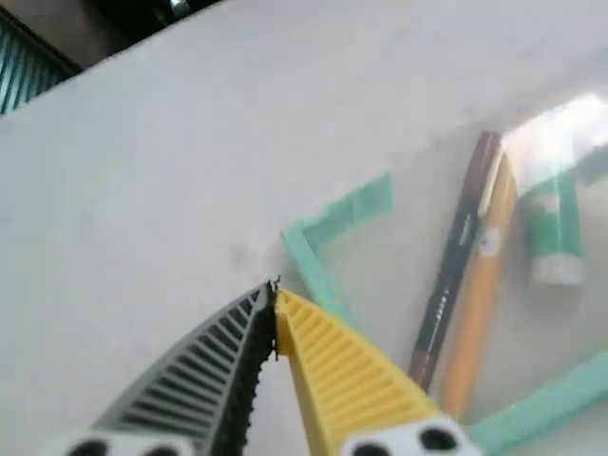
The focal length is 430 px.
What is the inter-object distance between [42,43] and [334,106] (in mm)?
1025

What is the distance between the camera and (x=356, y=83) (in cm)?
32.0

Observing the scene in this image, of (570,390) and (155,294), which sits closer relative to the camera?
(570,390)

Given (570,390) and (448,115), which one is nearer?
(570,390)

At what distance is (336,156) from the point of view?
286 mm

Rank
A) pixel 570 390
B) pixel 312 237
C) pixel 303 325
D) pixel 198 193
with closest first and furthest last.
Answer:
1. pixel 303 325
2. pixel 570 390
3. pixel 312 237
4. pixel 198 193

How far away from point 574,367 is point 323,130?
0.204 m

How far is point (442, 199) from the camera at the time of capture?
240mm

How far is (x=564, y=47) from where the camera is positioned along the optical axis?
26.9 centimetres

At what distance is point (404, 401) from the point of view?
0.088m

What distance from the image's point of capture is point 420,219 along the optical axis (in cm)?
23.7

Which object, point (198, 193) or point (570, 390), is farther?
point (198, 193)

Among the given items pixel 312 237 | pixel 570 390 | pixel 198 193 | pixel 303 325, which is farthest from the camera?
pixel 198 193

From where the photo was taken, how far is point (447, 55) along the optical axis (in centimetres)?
30.2

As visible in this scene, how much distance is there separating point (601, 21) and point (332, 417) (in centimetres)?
31.0

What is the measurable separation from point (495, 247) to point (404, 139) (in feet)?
0.308

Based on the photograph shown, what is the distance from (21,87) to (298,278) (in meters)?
0.983

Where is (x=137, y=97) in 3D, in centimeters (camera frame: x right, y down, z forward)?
(-16.1, -12.7, 41.8)

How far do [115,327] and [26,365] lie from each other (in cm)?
6.6

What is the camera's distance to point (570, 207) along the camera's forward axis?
21.1 centimetres

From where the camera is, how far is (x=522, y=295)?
0.650 ft

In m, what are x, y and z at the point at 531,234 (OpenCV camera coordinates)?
(0.113, 0.003, 0.213)

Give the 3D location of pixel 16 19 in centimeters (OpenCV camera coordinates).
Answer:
(-65.3, -47.5, 96.9)
